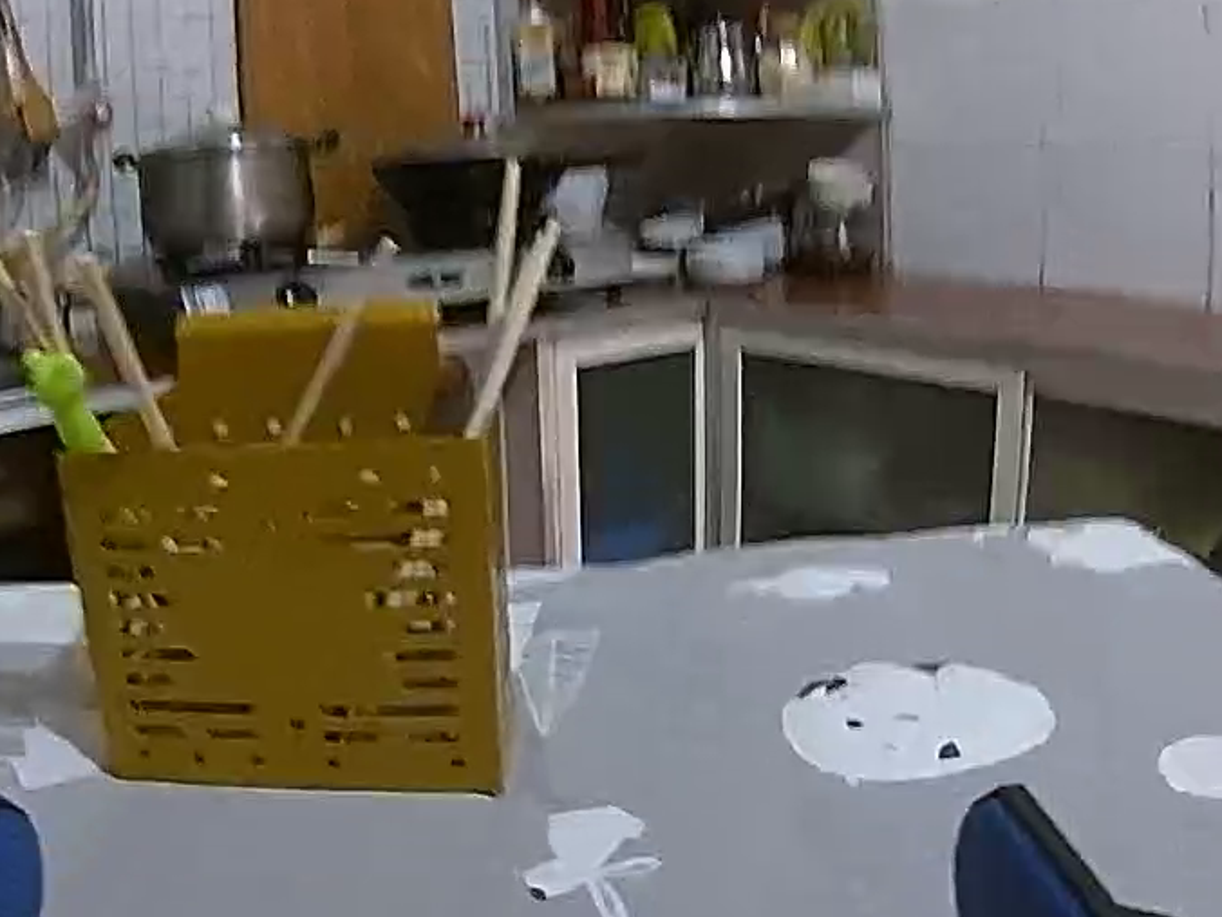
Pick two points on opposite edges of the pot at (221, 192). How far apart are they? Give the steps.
Actual span ≈ 24.3 cm
Opposite edges: (140, 205), (314, 184)
Apparent span = sqrt((314 - 140)^2 + (205 - 184)^2) = 175 px
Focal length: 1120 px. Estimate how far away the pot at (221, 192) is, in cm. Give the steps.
Distance from the camera = focal length * actual span / apparent span = 1120 * 24.3 / 175 = 155.5 cm
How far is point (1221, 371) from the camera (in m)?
1.05
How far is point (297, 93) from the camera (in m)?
1.83
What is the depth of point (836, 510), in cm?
160.8
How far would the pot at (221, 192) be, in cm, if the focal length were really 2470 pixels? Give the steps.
Distance from the camera = focal length * actual span / apparent span = 2470 * 24.3 / 175 = 343.0 cm
